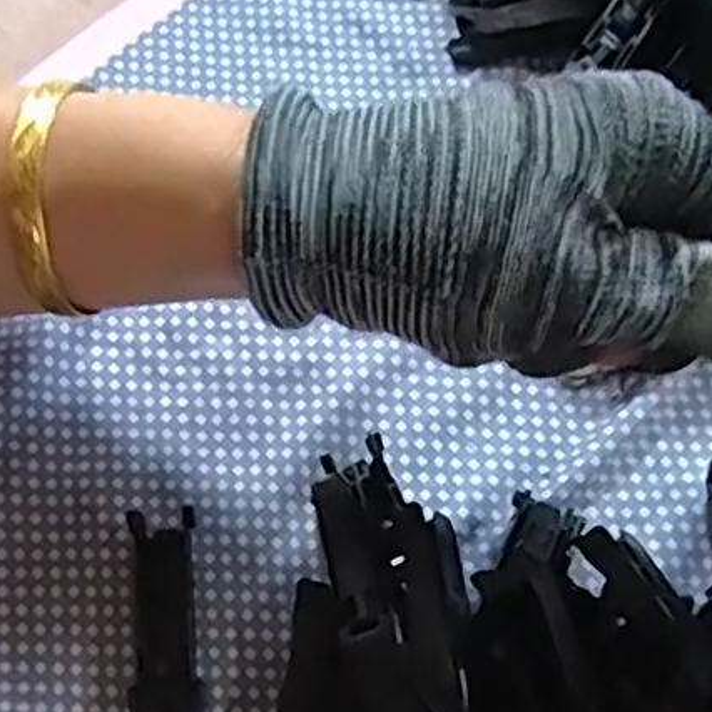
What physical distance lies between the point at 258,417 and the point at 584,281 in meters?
0.134

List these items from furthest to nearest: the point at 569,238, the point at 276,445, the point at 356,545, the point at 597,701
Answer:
the point at 276,445 > the point at 356,545 > the point at 597,701 > the point at 569,238

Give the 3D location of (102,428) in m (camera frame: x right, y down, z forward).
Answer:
(-0.075, 0.022, 0.295)

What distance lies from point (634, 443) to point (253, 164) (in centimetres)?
15.6

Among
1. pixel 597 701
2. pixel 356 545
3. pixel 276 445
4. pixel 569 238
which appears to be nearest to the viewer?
pixel 569 238

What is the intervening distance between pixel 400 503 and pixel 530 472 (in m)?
0.051

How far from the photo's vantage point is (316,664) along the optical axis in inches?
9.70

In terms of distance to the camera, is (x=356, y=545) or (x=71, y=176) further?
(x=356, y=545)

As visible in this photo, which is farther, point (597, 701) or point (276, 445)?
point (276, 445)

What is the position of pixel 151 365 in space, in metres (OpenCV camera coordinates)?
(-0.062, 0.004, 0.304)

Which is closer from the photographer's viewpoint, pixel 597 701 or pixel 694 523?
pixel 597 701

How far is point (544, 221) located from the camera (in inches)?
7.32

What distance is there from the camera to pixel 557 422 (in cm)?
29.8

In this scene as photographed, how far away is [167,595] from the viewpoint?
270 mm

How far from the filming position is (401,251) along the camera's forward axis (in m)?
0.190

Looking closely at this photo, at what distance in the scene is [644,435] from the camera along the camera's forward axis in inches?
11.68

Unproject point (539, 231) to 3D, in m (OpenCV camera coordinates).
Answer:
(0.034, -0.022, 0.186)

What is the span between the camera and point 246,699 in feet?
0.862

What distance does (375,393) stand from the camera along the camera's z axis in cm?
29.8

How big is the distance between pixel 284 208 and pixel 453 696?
120 millimetres

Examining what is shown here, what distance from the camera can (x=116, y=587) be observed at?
27.5 cm

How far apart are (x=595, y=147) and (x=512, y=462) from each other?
4.87 inches

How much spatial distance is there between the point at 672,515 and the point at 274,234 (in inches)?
6.14
